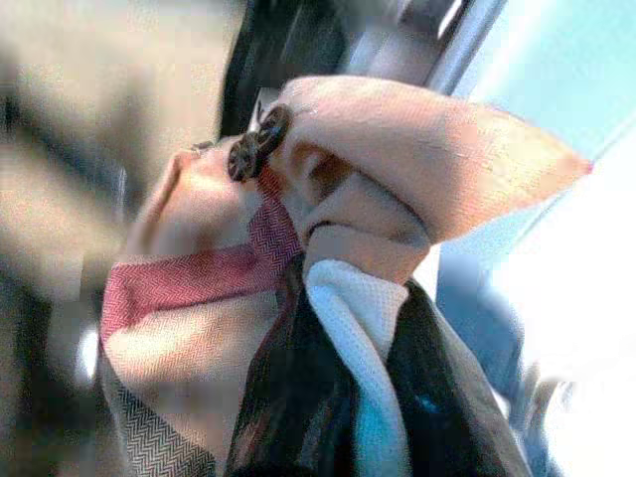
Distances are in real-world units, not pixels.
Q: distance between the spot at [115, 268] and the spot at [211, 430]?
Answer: ~2.0 inches
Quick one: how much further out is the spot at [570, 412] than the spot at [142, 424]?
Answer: ~6.7 inches
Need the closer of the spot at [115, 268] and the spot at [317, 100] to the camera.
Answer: the spot at [317, 100]
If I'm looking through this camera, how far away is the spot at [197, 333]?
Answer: ~3.9 inches
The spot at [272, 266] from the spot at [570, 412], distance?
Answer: ~10.3 inches
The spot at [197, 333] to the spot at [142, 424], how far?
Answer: ~0.9 inches
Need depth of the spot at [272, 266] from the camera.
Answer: ~4.2 inches
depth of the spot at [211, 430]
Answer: ~3.5 inches
